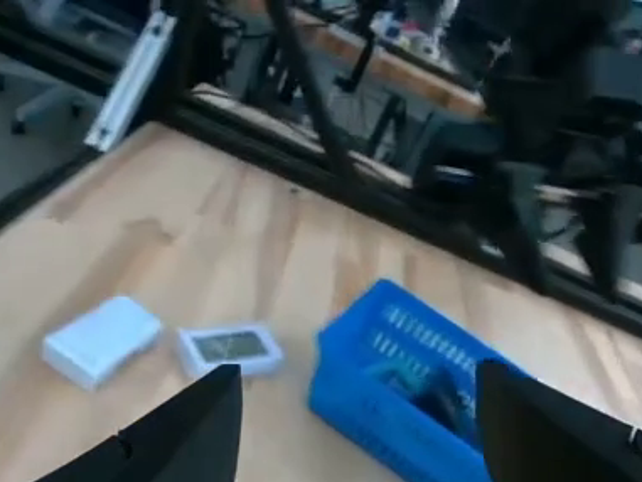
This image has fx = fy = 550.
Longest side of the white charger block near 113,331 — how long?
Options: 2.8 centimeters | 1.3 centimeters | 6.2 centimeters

6.2 centimeters

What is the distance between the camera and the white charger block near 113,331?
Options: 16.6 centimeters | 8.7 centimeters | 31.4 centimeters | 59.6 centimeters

31.4 centimeters

